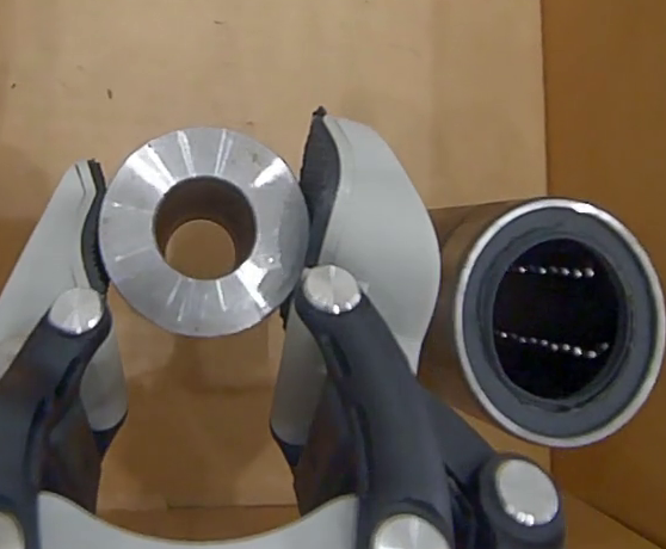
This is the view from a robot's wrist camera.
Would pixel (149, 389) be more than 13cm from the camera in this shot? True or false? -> True.
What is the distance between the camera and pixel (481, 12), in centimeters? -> The estimated depth of pixel (481, 12) from the camera is 20.1cm.
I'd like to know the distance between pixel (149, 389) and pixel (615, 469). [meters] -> The vector from pixel (149, 389) to pixel (615, 469) has a length of 0.141m.
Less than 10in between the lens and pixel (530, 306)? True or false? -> True.
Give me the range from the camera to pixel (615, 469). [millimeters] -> From where the picture was taken, pixel (615, 469) is about 196mm away.
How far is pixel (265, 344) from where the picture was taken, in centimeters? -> Pixel (265, 344) sits 18.2cm from the camera.
